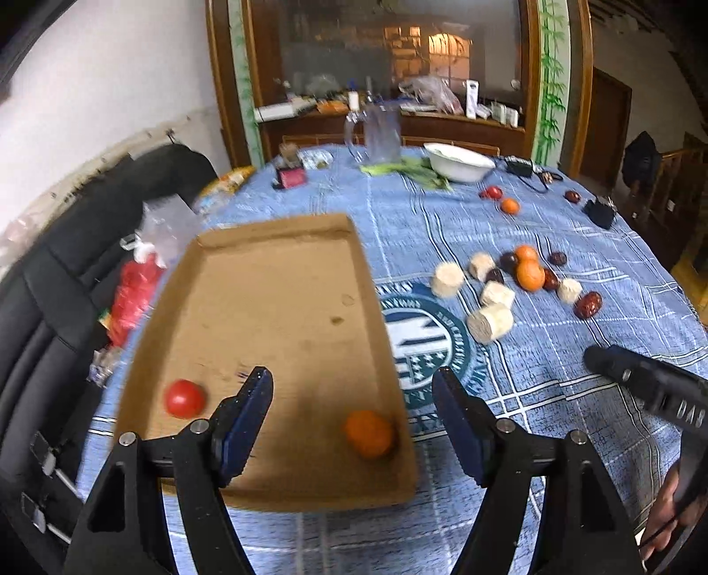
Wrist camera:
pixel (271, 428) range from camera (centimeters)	17.2
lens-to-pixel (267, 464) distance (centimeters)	15.2
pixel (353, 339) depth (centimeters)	23.2
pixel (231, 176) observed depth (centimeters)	119.2
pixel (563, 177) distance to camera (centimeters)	56.8
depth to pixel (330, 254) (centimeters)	32.1
